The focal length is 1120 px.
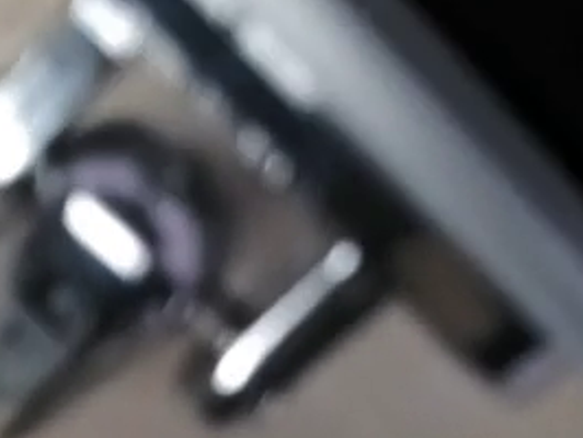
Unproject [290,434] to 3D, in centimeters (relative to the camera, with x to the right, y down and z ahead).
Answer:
(0.0, 1.6, 8.0)

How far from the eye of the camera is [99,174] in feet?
0.155

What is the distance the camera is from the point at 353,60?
42 millimetres

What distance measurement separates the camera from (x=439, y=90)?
0.042m

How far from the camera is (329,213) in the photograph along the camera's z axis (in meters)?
0.046

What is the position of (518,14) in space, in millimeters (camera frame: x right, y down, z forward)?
(9, -8, 43)

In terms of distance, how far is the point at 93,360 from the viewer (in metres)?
0.052

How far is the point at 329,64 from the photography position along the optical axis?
4.2 centimetres

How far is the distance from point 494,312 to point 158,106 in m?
0.017

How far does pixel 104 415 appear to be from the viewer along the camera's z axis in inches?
3.11

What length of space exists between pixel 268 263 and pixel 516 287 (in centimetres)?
1.1

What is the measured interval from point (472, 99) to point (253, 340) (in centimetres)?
1.5

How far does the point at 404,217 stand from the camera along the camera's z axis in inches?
1.77

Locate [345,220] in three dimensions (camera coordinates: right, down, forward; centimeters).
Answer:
(0.2, 0.0, 4.6)

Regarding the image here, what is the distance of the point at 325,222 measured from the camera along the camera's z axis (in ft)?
0.153

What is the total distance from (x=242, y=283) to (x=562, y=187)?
1.4cm
